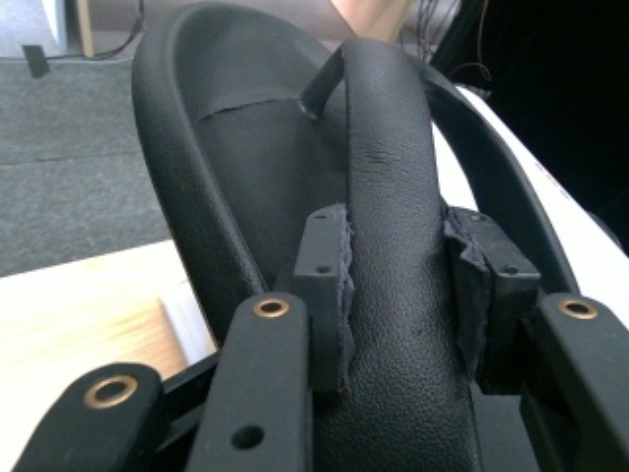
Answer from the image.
what is distance of pixel (449, 453) to the camera
Give it in centimetres. Answer in JSON.
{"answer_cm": 7.9}
what is distance of pixel (453, 276) to the camera
Give it in centimetres. Answer in JSON.
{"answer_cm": 9.6}
what is distance of pixel (91, 30) to the camera
Give it in centimetres. Answer in JSON.
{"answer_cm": 135.2}
what is distance of pixel (54, 341) to the camera
Give it in centimetres. Answer in JSON.
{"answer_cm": 30.3}
what is distance of pixel (289, 313) to the camera
Give it in centimetres. Answer in JSON.
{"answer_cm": 7.2}
what is distance of pixel (61, 89) to the camera
Give it in centimetres. Answer in JSON.
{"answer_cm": 128.3}
How far is pixel (441, 246) from me, looking through this camera, in centimetres? Answer in JSON.
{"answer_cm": 10.2}
